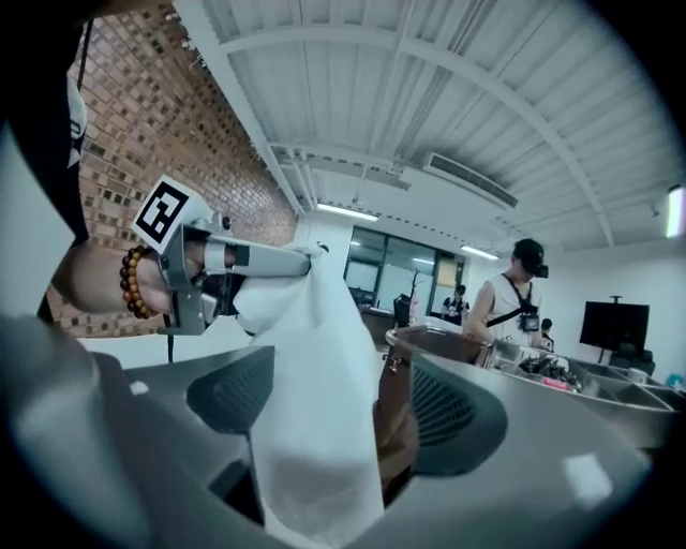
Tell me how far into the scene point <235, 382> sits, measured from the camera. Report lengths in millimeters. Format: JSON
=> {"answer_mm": 56}
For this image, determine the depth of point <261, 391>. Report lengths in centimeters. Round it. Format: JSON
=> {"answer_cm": 8}
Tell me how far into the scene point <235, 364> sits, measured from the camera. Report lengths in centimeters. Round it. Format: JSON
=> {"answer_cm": 6}
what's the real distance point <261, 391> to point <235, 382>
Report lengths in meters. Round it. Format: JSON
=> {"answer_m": 0.03}
